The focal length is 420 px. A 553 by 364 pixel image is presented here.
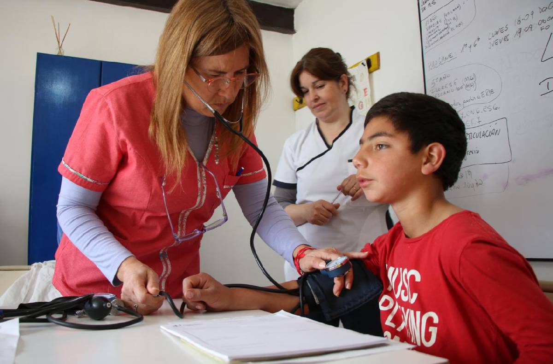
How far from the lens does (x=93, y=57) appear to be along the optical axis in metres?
2.86

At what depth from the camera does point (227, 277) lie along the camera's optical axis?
10.1 feet

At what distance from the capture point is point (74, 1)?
2.84m

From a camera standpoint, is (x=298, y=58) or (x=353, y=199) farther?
(x=298, y=58)

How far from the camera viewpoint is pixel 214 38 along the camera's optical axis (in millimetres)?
886

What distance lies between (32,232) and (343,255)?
2.09m

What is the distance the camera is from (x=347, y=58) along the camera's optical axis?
102 inches

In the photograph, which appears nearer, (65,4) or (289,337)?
(289,337)

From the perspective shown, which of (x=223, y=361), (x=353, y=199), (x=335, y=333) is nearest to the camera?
(x=223, y=361)

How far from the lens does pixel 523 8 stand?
58.7 inches

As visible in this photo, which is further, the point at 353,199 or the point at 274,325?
the point at 353,199

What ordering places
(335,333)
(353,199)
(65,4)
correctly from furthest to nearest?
(65,4) → (353,199) → (335,333)

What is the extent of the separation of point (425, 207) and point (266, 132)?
2.52 m

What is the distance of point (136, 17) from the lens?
299 centimetres

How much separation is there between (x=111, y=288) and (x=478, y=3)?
5.50 ft

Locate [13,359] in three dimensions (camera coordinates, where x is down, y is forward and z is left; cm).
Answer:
(20, 47, 29)

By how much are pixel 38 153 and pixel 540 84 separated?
7.92 feet

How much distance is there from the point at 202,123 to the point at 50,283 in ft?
1.98

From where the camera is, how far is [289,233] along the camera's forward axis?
1.05 m

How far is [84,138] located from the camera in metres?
0.89

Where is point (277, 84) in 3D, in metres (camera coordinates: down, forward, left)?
(-0.79, 3.43, -0.01)

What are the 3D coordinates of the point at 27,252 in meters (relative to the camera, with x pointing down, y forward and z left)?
(0.42, 2.55, 1.50)

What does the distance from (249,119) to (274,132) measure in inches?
89.4
